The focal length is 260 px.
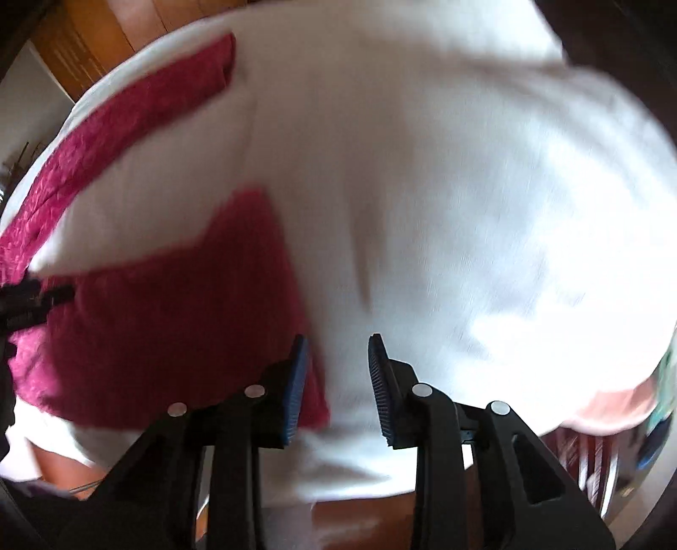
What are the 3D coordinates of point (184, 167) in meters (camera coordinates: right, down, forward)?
(-0.155, -0.113, 0.218)

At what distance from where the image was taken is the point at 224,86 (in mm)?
225

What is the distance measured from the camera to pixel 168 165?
221 millimetres

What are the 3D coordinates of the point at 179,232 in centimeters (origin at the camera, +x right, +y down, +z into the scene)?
(-13.8, -4.0, 19.8)

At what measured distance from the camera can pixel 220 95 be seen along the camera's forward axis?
0.228 metres

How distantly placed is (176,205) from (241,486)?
239mm

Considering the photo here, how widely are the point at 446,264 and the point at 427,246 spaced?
0.053 feet

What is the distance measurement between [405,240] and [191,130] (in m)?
0.263

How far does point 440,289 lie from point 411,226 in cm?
4.1

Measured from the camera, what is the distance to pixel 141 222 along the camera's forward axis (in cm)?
20.8

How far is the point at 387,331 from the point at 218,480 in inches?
4.82

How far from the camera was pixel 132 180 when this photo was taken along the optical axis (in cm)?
22.2

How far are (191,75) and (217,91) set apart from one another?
7.3cm

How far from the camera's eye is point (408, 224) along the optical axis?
147 millimetres

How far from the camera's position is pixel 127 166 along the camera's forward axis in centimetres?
22.7

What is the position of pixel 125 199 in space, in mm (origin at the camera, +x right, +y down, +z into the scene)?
(-243, -90, 218)

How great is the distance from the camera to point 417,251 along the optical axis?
146mm

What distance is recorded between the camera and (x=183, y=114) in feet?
0.755
